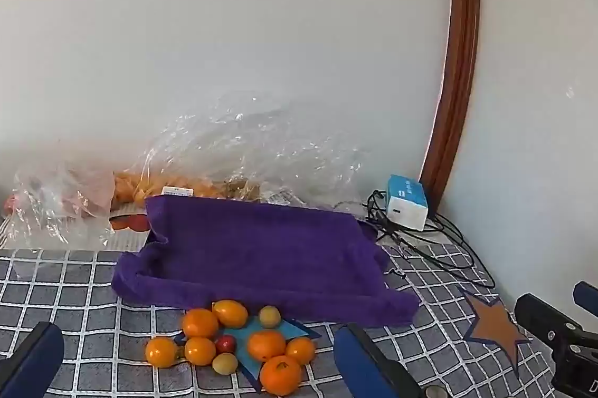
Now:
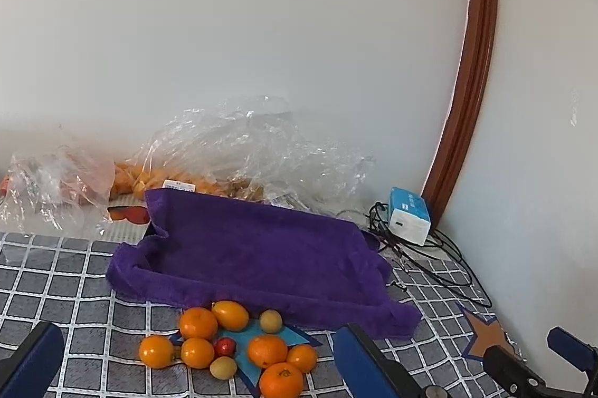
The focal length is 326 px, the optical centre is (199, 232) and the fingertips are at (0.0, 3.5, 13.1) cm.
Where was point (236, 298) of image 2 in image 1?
[236, 296]
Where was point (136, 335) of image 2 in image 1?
[142, 337]
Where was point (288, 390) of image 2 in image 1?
[287, 381]
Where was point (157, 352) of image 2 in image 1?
[163, 352]
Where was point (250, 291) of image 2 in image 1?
[250, 290]
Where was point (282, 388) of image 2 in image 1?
[281, 379]
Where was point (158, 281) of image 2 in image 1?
[160, 286]
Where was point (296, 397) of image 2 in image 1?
[296, 387]
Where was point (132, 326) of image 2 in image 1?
[138, 329]
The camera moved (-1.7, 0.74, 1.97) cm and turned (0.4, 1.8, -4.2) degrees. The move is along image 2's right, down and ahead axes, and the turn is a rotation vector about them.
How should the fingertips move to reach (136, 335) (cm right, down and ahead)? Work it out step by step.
Same point in image 1: (142, 337)
Lens distortion: too large to triangulate
Estimated depth ≈ 32.7 cm
Right of the camera ≈ -6.7 cm
Down from the camera ≈ 10.9 cm
Offset = (right, down, depth) − fingertips = (-6.7, 10.9, 32.7) − (0.0, 3.5, 13.1) = (-6.7, 7.4, 19.6) cm
Between the fingers? no
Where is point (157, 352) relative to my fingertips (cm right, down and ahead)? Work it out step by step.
Same point in image 1: (163, 352)
Lens distortion: too large to triangulate
Estimated depth ≈ 29.0 cm
Right of the camera ≈ -4.0 cm
Down from the camera ≈ 11.4 cm
Offset = (right, down, depth) − fingertips = (-4.0, 11.4, 29.0) − (0.0, 3.5, 13.1) = (-4.0, 7.9, 15.9) cm
Between the fingers? no
